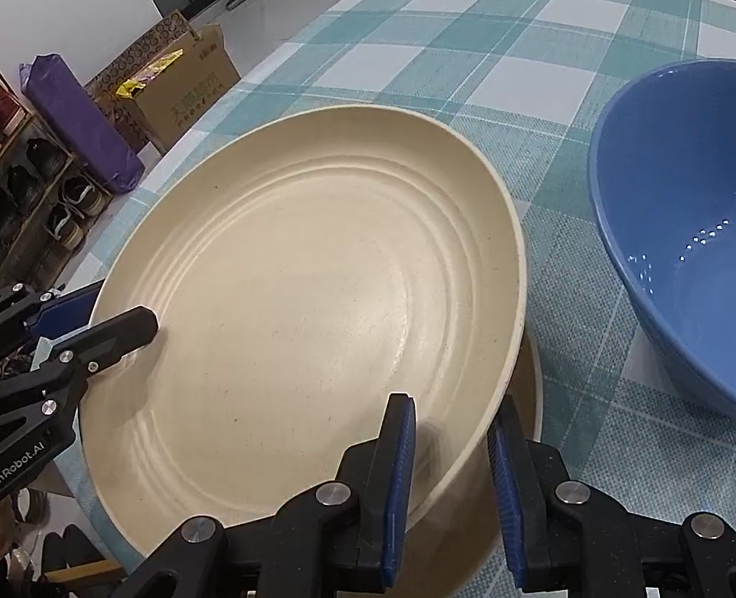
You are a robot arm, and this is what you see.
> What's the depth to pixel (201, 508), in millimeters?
Roughly 148 mm from the viewpoint.
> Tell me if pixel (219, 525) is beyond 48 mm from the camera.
Yes.
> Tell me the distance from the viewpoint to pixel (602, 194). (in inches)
Maybe 4.7 in.
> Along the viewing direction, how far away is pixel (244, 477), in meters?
That's 0.151 m.
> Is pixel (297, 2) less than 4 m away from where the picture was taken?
Yes.
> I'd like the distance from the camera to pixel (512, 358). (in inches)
That's 4.3 in.
